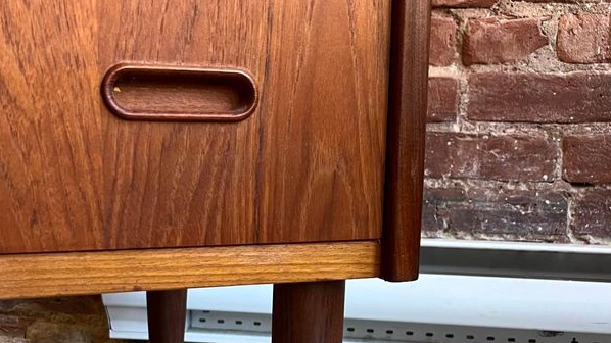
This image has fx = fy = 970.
Question: How far off is the point at column 522, row 293 from the oval drawer handle at column 178, row 93?
Answer: ~0.606 meters

Question: Hey, which is nearer the camera, the oval drawer handle at column 178, row 93 or the red brick at column 496, row 212?
Answer: The oval drawer handle

Question: From this vantage point, how far off is the point at column 466, row 329?
Answer: ~1.104 meters

Question: Checking: how far is the point at column 522, row 293 from my camera right now?
Answer: ~1.046 meters

Question: the point at column 349, row 22 further than 0.25 meters from cam
Yes or no?
Answer: Yes

Question: I'd like to know the distance between the point at column 461, row 301 and the red brick at column 496, row 212.
Answer: ~0.150 meters

Question: If I'm looking through this camera, how far away is the point at column 461, row 301?
Answer: ~1.065 meters

